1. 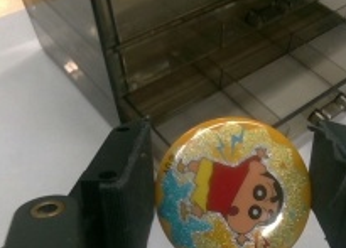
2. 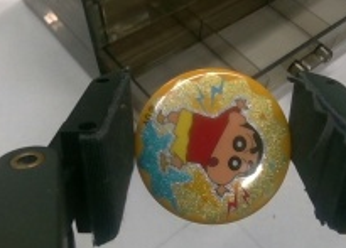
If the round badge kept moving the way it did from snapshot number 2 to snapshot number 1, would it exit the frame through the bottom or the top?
The bottom.
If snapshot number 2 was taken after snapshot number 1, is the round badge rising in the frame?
Yes.
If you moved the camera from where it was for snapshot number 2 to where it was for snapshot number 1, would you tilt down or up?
Up.
